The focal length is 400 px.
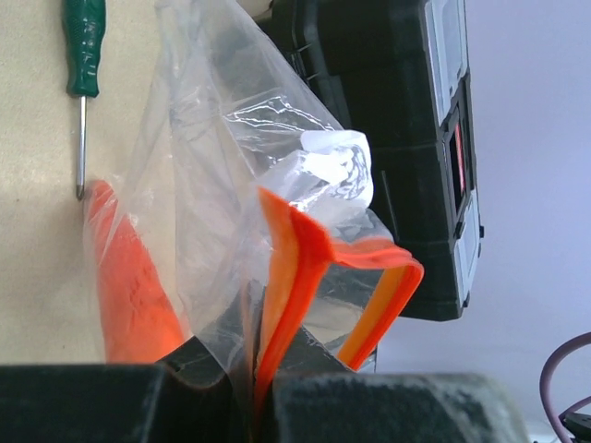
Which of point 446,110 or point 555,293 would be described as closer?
point 446,110

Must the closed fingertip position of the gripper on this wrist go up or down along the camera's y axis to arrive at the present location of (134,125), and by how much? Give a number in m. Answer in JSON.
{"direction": "up", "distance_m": 0.105}

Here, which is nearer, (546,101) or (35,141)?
(35,141)

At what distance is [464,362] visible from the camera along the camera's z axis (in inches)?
28.93

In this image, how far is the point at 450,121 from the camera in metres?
0.388

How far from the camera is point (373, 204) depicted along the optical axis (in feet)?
1.389

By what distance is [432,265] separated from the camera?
0.455 meters

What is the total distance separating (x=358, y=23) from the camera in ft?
1.020

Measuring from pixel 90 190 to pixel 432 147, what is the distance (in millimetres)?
289

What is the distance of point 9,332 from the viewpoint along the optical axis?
25.7 centimetres

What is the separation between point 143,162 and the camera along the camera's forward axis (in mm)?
331

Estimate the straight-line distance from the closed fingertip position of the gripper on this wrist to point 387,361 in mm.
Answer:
740

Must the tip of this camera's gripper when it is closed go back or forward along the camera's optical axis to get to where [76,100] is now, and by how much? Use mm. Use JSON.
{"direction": "forward", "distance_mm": 138}

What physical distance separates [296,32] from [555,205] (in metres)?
0.575

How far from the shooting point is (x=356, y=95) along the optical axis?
0.354 meters

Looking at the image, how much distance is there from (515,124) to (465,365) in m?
0.447

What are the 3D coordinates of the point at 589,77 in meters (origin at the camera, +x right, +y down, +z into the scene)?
(0.485, -0.239, 0.665)

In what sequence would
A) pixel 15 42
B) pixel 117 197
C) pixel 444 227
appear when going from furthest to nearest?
pixel 444 227 → pixel 117 197 → pixel 15 42

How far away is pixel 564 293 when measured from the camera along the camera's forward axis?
66.2 centimetres

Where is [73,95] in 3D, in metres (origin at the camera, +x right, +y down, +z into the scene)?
(-0.159, -0.090, 0.279)

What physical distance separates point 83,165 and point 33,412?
303 mm

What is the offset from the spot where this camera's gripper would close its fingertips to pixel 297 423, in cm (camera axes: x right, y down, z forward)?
(1.2, -1.0, -11.8)

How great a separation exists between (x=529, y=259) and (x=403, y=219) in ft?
1.312

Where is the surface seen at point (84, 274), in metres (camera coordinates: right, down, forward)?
(-0.161, 0.041, 0.298)

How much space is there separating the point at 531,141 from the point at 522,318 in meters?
0.309

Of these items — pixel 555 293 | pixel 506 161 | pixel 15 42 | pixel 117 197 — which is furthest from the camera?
pixel 506 161

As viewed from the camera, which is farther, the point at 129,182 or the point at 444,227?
the point at 444,227
